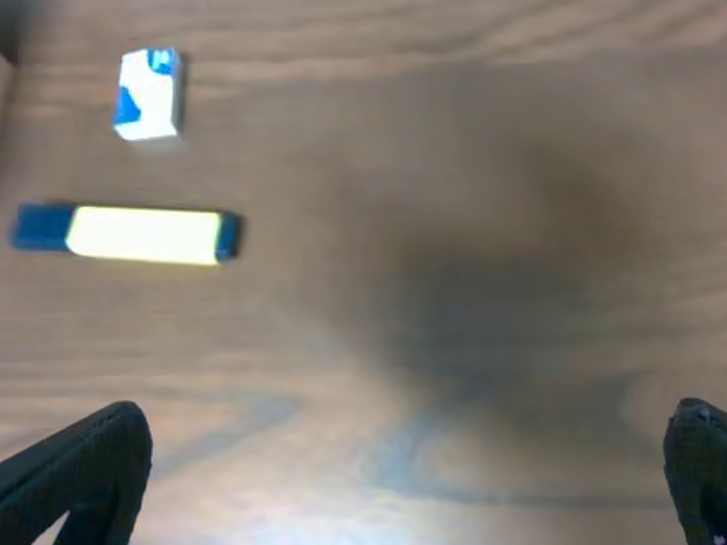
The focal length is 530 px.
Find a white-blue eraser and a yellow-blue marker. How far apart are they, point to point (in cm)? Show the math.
White-blue eraser: at (145, 93), depth ≈ 29.8 cm
Yellow-blue marker: at (129, 235), depth ≈ 27.0 cm
Offset in the image plane ≈ 8.2 cm
Depth offset = 29.8 − 27.0 = 2.8 cm
Total distance = √(offset in the image plane² + depth offset²) = √(8.2² + 2.8²) = 8.7 cm
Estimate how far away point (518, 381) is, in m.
0.246
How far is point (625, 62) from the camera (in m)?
0.303
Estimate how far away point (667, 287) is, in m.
0.258
